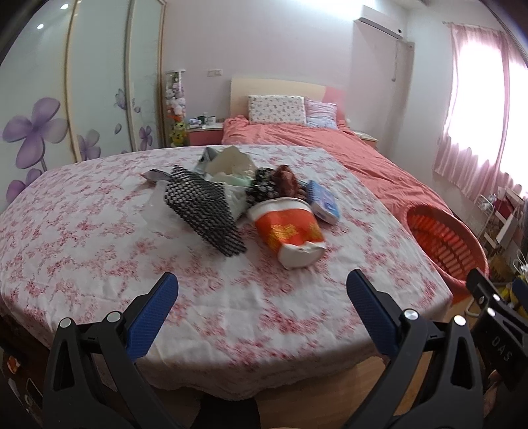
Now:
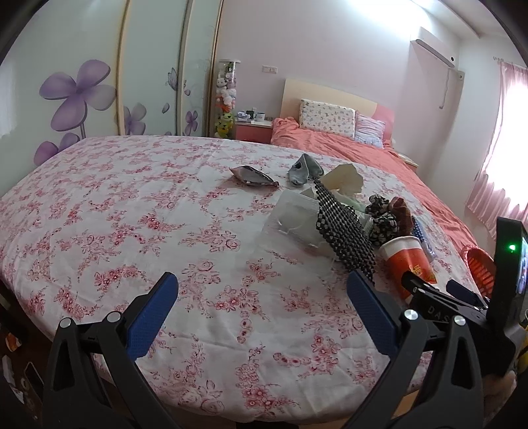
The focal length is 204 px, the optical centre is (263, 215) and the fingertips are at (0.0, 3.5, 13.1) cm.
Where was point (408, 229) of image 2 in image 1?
[286, 192]
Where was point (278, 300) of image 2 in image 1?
[150, 266]
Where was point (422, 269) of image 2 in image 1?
[297, 228]
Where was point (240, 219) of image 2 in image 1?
[141, 212]
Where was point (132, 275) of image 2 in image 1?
[67, 262]
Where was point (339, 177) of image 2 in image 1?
[230, 160]
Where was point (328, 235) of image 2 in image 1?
[175, 208]
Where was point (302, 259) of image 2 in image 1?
[178, 235]
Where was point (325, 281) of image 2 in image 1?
[193, 249]
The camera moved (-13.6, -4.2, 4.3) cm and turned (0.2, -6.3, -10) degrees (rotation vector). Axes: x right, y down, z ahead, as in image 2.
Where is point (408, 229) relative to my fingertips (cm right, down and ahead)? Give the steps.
Same point in image 1: (286, 192)
Lens distortion: too large to triangulate
Estimated depth: about 23.6 cm
Right of the camera: about 20.7 cm
Down from the camera: about 1.9 cm
Offset = (right, down, depth) - fingertips = (20.7, 1.9, 23.6) - (0.0, 3.5, 13.1) = (20.7, -1.6, 10.5) cm
Between the fingers? no
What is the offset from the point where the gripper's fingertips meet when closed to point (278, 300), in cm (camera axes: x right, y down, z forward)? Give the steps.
Same point in image 1: (150, 266)
Lens distortion: too large to triangulate
Estimated depth: about 18.6 cm
Right of the camera: about 1.5 cm
Down from the camera: about 8.2 cm
Offset = (right, down, depth) - fingertips = (1.5, 8.2, 18.6) - (0.0, 3.5, 13.1) = (1.5, 4.7, 5.5) cm
Between the fingers? no
